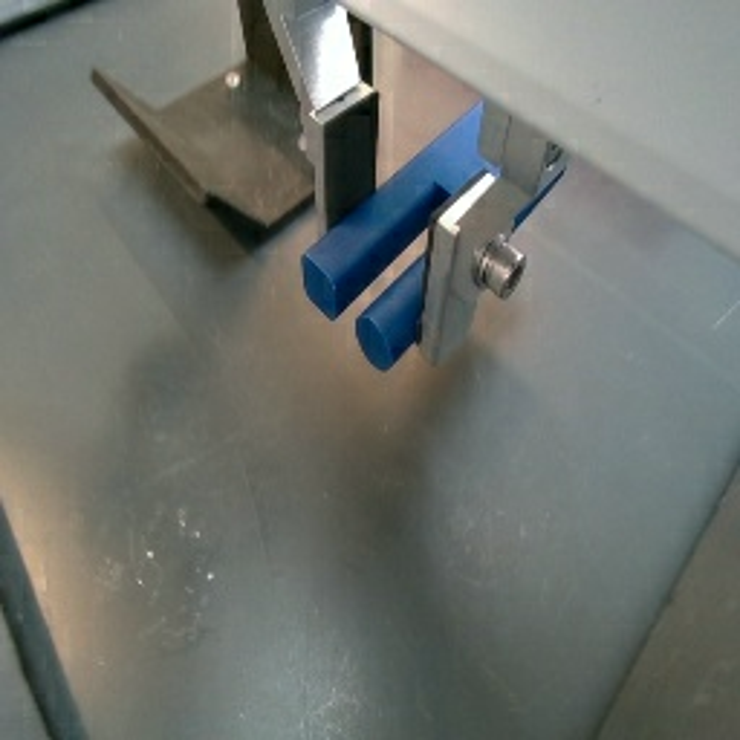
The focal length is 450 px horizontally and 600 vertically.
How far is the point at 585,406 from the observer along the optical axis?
0.19 metres

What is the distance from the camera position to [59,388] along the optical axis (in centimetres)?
19.8

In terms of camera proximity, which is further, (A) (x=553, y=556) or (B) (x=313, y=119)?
(A) (x=553, y=556)

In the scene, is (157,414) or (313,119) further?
(157,414)

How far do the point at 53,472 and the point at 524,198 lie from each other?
188 millimetres

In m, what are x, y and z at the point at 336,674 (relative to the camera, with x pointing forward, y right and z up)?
(0.144, -0.008, -0.072)

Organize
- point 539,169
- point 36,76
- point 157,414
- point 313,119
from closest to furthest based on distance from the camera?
point 539,169 < point 313,119 < point 157,414 < point 36,76

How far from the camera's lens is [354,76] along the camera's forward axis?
129mm

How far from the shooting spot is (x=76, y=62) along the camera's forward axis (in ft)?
1.09

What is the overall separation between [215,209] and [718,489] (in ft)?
0.82

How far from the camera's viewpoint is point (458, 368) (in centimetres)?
19.7

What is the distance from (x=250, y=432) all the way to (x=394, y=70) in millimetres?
227

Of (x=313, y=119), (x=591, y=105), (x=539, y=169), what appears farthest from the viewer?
(x=313, y=119)

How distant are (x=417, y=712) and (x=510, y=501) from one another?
0.07 metres

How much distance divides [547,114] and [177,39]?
36.3 centimetres

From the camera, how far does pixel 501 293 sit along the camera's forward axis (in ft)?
0.36

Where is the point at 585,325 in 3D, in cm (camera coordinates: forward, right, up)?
(20.6, 10.2, 1.6)

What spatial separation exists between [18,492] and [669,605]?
0.24 meters

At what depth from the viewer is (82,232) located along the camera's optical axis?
245mm

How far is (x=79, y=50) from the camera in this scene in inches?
13.37

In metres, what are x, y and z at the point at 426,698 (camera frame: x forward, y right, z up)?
(0.140, 0.020, -0.076)

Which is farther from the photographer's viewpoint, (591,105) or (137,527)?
(137,527)

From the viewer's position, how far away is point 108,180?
26.5 cm
